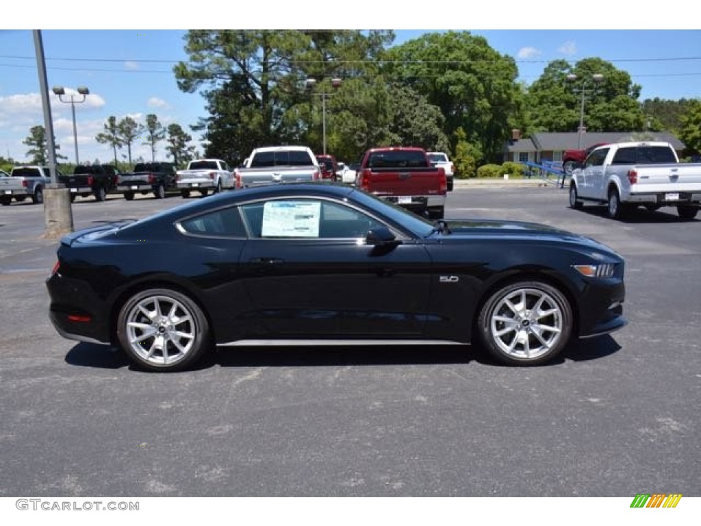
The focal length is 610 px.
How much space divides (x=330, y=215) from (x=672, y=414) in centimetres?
277

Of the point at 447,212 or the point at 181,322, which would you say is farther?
the point at 447,212

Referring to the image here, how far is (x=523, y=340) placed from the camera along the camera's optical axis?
4.75m

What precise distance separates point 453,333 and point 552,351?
2.60 feet

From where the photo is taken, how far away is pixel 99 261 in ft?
15.9

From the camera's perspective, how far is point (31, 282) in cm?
861

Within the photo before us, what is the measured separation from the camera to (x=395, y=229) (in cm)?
482

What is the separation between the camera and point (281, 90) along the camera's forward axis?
135ft

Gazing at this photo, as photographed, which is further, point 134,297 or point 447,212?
point 447,212

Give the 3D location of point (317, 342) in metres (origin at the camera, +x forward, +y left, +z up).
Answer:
(4.78, 0.26, -0.62)

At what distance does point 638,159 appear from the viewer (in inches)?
590

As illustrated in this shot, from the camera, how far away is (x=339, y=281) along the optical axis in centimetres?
472

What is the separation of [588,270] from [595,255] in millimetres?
159

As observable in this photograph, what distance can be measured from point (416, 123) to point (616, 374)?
55241 millimetres

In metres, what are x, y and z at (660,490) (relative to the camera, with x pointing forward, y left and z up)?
(3.03, -1.54, -1.13)

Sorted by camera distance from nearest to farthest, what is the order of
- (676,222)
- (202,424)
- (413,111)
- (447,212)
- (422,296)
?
(202,424), (422,296), (676,222), (447,212), (413,111)

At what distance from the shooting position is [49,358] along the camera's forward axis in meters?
5.33

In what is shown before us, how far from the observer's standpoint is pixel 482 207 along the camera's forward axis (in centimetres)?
1928

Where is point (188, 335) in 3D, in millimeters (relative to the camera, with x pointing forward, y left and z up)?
(4816, 1279, -576)

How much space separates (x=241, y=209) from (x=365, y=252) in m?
1.08

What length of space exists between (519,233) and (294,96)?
38365 millimetres

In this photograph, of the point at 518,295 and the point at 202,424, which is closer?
the point at 202,424

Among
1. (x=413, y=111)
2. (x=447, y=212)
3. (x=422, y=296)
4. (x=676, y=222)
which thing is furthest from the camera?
(x=413, y=111)
